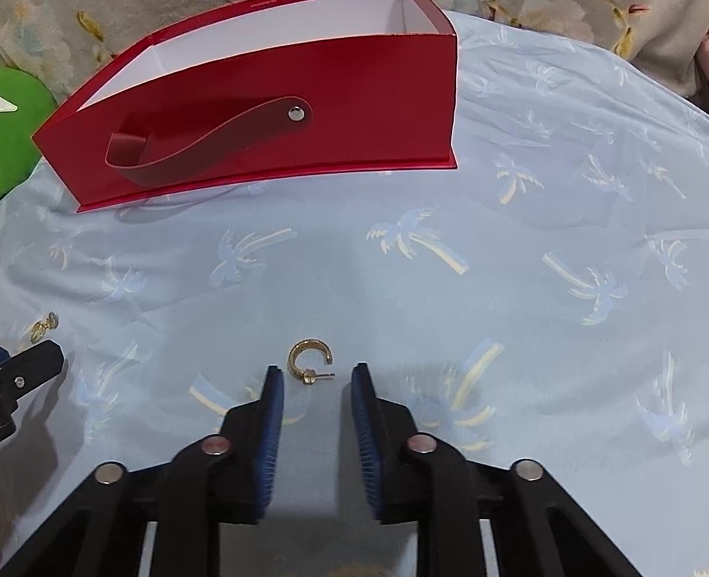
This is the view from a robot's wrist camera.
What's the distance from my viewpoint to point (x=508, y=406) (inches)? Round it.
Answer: About 5 in
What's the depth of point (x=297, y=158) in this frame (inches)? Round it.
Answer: About 9 in
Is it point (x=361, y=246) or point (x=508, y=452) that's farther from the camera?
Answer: Point (x=361, y=246)
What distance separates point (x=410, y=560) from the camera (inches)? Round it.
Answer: About 4 in
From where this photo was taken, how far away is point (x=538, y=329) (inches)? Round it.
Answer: About 6 in
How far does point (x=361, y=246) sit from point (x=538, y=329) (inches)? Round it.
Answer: About 4 in
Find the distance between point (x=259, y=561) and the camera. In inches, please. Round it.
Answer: About 4 in
